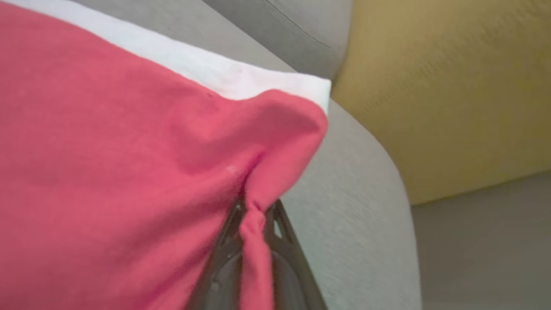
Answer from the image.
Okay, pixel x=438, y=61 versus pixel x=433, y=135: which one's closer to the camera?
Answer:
pixel x=438, y=61
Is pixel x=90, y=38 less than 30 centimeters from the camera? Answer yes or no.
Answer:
Yes
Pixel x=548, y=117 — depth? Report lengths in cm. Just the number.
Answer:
35.2
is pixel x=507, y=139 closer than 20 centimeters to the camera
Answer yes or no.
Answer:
No
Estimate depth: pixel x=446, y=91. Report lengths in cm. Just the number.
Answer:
35.9
